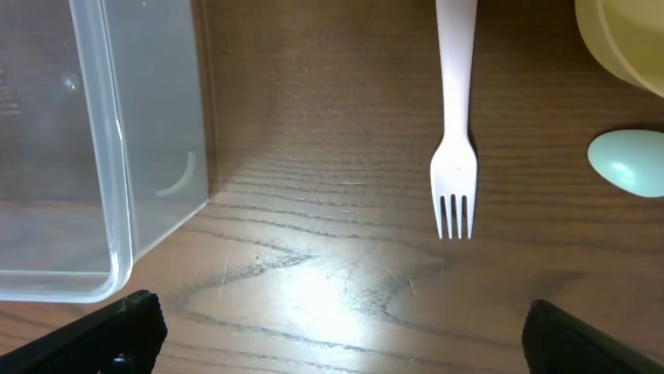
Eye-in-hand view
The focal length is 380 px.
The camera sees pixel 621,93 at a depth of 193 mm.
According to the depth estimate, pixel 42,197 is 260 mm from the camera.
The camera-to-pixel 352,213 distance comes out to 231 mm.
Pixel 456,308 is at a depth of 235 mm.
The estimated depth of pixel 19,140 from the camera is 252 mm.
